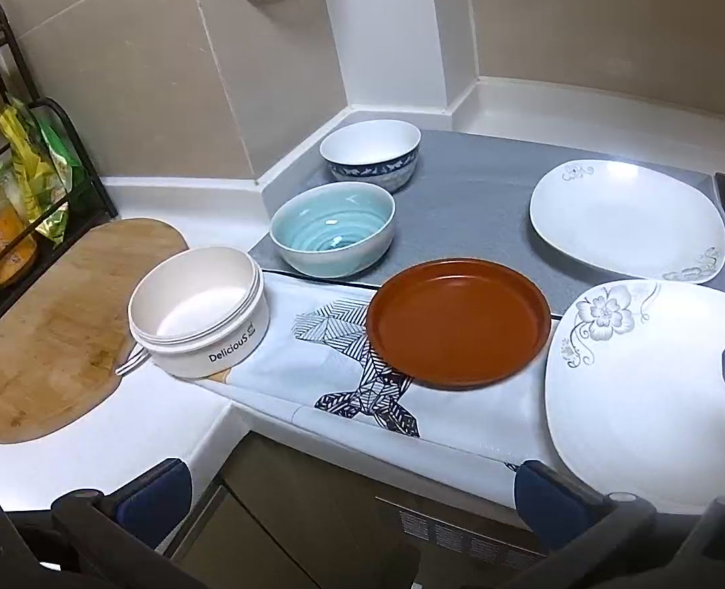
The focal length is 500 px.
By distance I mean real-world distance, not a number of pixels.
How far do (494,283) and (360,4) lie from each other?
40.3cm

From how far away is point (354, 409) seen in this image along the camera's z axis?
1.146 ft

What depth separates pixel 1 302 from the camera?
52.8cm

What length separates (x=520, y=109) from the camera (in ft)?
2.26

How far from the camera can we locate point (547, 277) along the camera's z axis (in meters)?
0.43

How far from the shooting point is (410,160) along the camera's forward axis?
1.746 feet

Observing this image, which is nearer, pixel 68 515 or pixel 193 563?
pixel 68 515

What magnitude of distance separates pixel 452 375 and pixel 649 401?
0.485ft

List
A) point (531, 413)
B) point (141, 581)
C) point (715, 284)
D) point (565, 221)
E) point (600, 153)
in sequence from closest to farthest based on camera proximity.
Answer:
point (141, 581) → point (531, 413) → point (715, 284) → point (565, 221) → point (600, 153)

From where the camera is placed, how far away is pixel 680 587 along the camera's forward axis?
0.166ft

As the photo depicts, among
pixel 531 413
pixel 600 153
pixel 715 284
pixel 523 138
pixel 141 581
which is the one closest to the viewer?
pixel 141 581

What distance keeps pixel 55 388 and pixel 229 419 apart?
0.637 feet

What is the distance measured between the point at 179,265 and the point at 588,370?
0.36 meters

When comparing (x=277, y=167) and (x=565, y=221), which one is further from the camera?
(x=277, y=167)

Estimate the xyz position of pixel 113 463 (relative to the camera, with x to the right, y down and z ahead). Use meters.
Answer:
(-0.205, 0.134, 0.352)

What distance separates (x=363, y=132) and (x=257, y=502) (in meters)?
0.44

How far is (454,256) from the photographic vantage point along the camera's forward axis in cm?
46.7

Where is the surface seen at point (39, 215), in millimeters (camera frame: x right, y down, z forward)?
(-445, -120, 574)

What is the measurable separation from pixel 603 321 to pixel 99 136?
0.66 meters

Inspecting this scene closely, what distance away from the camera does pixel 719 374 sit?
300 millimetres

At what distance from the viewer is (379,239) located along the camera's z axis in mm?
431

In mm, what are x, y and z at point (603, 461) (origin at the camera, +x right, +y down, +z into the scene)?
(151, 101, 268)
